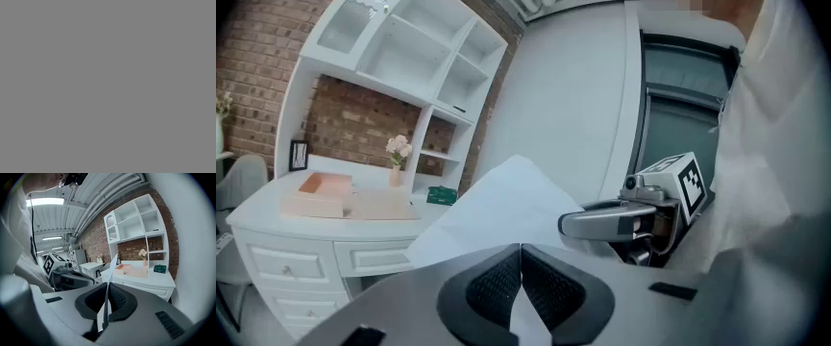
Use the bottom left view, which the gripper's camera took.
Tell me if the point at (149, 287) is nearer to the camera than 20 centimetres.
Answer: no
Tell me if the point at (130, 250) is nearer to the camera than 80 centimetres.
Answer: no
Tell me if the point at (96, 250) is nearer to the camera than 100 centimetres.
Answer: no
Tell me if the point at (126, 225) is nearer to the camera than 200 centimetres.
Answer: yes
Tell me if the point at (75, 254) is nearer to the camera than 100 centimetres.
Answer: no
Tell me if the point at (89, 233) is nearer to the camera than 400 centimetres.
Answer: yes
